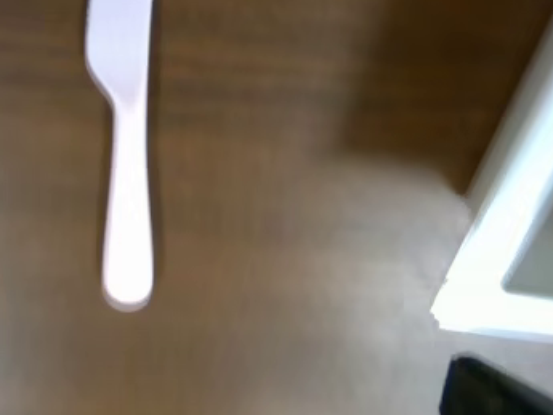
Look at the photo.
Looking through the camera, the spot at pixel (x=225, y=385) is about 26.8 centimetres away.
The spot at pixel (x=340, y=109) and the spot at pixel (x=403, y=404) differ in depth, and the closer of them is the spot at pixel (x=340, y=109).
The spot at pixel (x=271, y=218) has a depth from the camera of 22.2 centimetres.
The depth at the spot at pixel (x=407, y=300) is 25.5 centimetres.
Judging by eye, the spot at pixel (x=207, y=311) is 24.2 centimetres from the camera.
The camera is separated from the spot at pixel (x=222, y=414) by 27.8 centimetres.
